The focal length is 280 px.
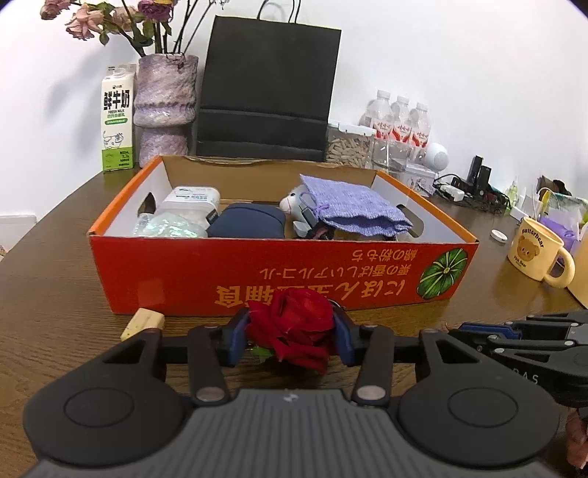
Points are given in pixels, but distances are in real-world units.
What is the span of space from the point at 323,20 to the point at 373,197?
50.6cm

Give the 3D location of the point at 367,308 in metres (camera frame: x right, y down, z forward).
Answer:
(0.066, 0.054, 0.229)

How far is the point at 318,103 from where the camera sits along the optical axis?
0.485 m

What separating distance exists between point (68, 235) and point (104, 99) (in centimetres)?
33.6

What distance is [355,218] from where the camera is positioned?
24.0 cm

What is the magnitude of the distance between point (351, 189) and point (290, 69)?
0.308m

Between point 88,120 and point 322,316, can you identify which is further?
point 88,120

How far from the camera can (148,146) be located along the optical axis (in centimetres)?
47.7

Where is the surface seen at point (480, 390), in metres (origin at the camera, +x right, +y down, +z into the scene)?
(0.048, 0.037, 0.050)

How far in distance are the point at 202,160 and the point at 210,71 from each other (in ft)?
0.751

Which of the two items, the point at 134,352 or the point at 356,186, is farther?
the point at 356,186

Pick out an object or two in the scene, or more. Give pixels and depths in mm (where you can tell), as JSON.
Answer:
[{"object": "purple knitted pouch", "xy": [353, 213], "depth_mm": 235}, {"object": "orange cardboard box", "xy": [279, 272], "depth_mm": 184}, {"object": "small wooden block", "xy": [143, 324]}, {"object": "white container", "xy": [191, 200], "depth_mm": 273}, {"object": "dark blue case", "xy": [246, 221], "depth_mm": 245}, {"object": "yellow bear mug", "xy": [535, 250]}]

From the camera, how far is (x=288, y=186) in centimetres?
39.2

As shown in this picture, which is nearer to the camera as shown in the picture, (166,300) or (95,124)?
(166,300)

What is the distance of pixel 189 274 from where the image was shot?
17.0 centimetres

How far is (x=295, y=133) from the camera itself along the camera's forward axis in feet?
1.680

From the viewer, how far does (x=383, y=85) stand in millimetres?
582

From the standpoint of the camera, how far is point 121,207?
0.193 metres
